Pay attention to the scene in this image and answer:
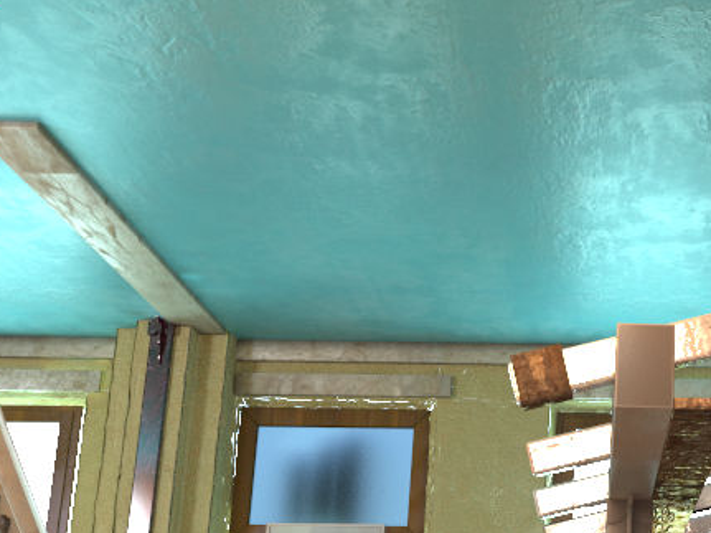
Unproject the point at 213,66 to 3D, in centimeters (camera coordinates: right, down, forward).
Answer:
(-65, -93, 700)

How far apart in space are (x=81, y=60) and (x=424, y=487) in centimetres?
523

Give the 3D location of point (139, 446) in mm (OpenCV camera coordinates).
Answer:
(-1534, 1343, 10905)

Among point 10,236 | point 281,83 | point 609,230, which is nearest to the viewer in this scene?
point 281,83

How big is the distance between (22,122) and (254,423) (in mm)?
4337

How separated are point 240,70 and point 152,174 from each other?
154 cm

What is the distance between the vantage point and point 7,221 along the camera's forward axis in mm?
9337

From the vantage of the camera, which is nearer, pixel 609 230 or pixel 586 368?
pixel 586 368

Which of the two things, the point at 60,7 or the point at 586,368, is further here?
the point at 60,7

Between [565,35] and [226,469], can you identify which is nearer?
[565,35]

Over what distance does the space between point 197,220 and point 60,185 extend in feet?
2.84

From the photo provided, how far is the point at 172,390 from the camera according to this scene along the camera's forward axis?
1106cm

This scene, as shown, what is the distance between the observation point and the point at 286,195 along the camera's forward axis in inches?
335

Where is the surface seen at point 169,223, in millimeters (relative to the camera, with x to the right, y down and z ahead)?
(-1112, -252, 9140)

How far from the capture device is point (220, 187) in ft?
27.8

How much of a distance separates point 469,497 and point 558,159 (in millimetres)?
4091

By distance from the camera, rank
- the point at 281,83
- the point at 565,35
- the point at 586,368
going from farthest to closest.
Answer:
the point at 281,83, the point at 565,35, the point at 586,368

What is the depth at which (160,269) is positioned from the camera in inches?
390

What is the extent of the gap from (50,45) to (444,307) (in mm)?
4230

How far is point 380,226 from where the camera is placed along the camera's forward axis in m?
8.90

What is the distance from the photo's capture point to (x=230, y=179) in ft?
27.4

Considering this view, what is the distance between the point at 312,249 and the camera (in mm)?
9418

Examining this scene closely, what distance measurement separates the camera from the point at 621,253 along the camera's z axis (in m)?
9.02
